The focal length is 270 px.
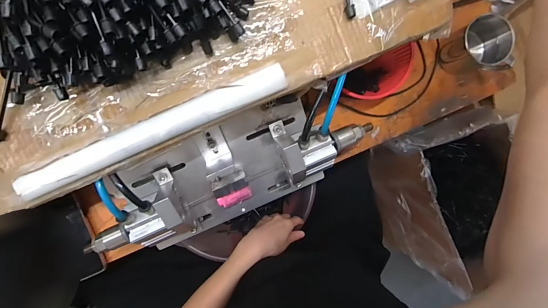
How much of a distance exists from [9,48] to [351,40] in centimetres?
31.1

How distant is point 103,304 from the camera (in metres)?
0.529

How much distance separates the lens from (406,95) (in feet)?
1.500

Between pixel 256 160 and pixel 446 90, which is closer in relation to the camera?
pixel 256 160

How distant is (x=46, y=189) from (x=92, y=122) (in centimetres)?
8.2

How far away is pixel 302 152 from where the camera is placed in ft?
1.133

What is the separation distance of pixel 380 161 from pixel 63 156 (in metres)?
0.933

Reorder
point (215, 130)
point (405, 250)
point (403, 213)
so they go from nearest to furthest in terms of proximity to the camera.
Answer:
point (215, 130) → point (403, 213) → point (405, 250)

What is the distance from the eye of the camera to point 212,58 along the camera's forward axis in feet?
0.937

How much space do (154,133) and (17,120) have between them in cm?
14.6

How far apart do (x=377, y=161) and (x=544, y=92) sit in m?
0.776

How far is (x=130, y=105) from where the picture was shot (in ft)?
0.936

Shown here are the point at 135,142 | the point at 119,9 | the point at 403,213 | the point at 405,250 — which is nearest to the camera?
the point at 119,9

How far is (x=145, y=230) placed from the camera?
0.332m

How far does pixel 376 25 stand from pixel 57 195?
15.36 inches

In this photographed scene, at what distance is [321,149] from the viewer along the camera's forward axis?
1.161 ft

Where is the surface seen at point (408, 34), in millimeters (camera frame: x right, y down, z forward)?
(151, -133, 301)

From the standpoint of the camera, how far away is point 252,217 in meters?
0.669

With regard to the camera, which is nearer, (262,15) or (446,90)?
(262,15)

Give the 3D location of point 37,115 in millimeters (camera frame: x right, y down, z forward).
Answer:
(-244, -40, 277)

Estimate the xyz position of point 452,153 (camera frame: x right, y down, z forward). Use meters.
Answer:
(0.591, -0.001, 0.889)

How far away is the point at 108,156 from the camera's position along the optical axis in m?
0.271

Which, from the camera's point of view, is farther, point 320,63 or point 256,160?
point 256,160
